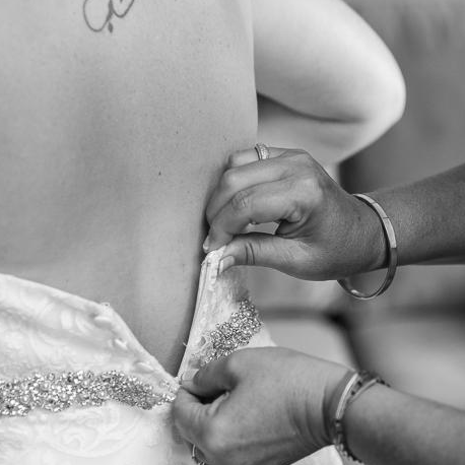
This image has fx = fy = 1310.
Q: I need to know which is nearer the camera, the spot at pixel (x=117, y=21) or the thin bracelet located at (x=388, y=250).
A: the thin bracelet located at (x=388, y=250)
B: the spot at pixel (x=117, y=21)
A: B
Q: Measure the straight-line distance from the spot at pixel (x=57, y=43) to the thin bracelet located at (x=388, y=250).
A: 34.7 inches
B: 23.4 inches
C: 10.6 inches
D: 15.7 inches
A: C
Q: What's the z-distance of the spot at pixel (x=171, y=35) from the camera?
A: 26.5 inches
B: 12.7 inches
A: A
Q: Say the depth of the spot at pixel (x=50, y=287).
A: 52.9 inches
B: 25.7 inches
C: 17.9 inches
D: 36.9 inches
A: B
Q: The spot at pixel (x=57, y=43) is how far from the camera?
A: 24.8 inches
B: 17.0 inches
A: A
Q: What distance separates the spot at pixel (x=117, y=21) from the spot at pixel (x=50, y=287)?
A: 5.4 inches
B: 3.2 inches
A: A
